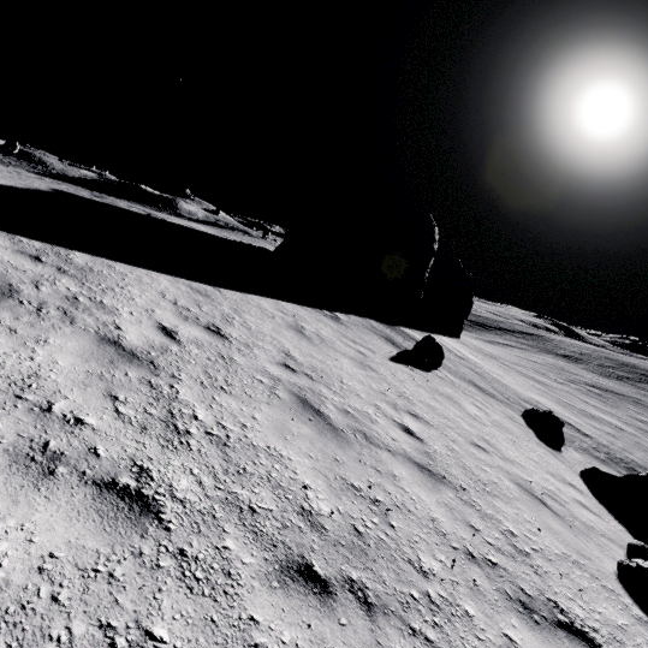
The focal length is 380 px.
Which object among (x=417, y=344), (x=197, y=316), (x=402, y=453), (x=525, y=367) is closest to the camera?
(x=402, y=453)

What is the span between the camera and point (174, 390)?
4333 mm

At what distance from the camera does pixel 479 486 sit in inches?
229

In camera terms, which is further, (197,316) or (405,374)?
(405,374)

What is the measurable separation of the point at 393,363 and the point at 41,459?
936cm

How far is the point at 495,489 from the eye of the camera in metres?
5.99

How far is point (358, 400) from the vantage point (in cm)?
686

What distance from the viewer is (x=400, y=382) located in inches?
373

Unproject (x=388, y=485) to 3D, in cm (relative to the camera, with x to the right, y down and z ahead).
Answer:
(78, 190, 459)

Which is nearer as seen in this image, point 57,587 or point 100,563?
point 57,587

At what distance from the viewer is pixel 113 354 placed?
441cm

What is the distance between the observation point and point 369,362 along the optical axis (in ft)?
32.6

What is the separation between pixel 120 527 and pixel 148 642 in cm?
71

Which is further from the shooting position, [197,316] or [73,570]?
[197,316]

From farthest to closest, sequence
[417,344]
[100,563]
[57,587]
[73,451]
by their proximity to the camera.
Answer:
[417,344], [73,451], [100,563], [57,587]

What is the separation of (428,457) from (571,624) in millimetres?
2488

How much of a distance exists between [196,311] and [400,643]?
5886 mm

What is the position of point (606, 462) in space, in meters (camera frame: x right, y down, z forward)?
(10.54, 5.16, 14.16)

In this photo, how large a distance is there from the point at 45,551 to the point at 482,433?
8.44 metres

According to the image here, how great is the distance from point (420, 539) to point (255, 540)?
1843 mm

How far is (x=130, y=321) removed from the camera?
5.44m

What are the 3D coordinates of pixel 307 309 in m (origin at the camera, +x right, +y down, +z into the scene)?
(-0.54, -0.47, 12.94)

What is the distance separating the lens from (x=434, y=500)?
15.6ft
